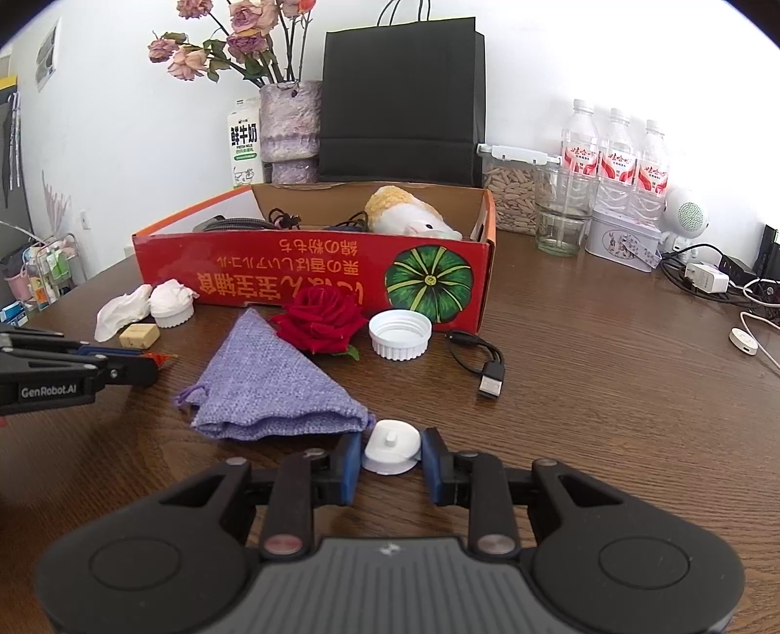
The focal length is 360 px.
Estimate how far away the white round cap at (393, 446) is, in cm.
16.1
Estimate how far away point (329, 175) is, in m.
0.54
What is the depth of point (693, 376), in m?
0.22
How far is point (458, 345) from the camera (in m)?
0.25
